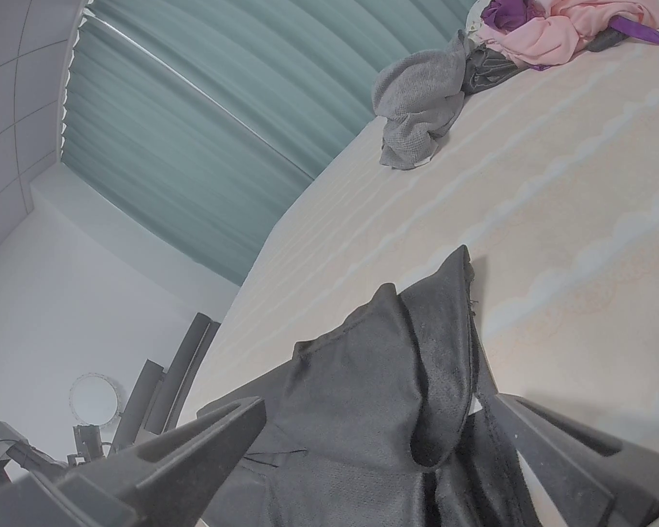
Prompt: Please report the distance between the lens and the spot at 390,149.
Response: roughly 36.5 cm

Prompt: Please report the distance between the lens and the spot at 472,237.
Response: roughly 16.8 cm

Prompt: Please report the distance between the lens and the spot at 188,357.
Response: roughly 205.2 cm

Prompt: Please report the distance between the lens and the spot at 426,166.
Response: roughly 30.6 cm

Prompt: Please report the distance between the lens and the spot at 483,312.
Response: roughly 12.7 cm

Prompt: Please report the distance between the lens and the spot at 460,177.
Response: roughly 22.6 cm

